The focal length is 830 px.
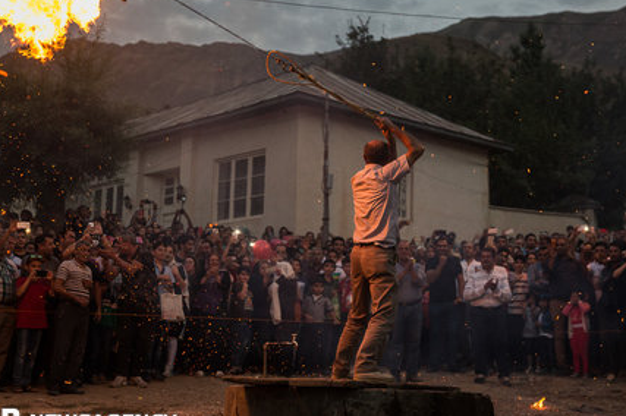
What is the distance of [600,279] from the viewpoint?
13.9 metres

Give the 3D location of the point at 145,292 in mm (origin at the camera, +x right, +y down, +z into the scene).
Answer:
(-2583, 1303, 13073)

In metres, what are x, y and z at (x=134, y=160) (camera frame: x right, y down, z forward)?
(-6.21, -1.66, 29.24)

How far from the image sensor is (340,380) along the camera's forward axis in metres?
6.80

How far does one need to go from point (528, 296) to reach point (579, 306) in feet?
3.59

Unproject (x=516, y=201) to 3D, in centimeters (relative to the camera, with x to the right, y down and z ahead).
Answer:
(946, -30, 3819)

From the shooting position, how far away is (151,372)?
13.4 meters

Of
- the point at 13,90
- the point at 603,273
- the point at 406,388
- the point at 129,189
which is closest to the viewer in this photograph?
the point at 406,388

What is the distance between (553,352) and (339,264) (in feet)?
14.1

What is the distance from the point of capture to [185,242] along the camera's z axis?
16804 mm

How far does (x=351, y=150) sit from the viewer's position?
81.9 feet

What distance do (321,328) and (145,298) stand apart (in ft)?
11.2

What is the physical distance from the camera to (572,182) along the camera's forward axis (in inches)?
1495

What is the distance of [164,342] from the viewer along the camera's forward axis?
13.9 meters

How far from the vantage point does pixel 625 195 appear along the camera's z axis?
143ft

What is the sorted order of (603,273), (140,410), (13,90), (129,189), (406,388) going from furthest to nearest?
(129,189), (13,90), (603,273), (140,410), (406,388)

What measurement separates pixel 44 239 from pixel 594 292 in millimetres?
8862

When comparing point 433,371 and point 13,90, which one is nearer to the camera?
point 433,371

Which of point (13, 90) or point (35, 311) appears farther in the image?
point (13, 90)

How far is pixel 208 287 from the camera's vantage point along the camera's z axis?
47.0ft

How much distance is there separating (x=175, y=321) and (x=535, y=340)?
620cm

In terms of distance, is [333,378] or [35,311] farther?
[35,311]

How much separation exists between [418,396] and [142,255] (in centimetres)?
754
